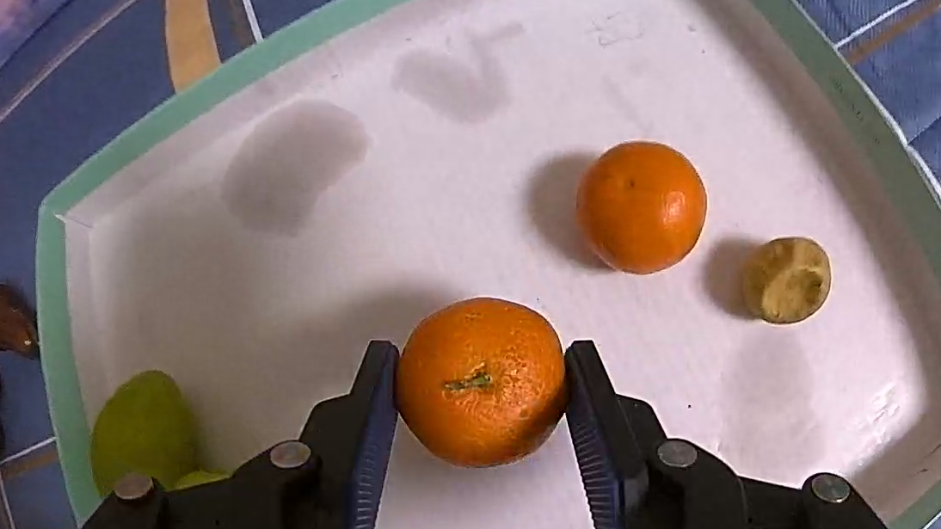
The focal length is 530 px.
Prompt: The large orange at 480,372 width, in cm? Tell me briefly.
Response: 3.6 cm

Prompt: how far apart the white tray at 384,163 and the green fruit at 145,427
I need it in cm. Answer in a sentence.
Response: I'd say 11.9 cm.

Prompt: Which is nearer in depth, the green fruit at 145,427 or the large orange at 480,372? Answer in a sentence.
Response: The large orange is nearer the lens.

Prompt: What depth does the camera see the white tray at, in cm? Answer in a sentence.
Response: The white tray sits about 17.9 cm away.

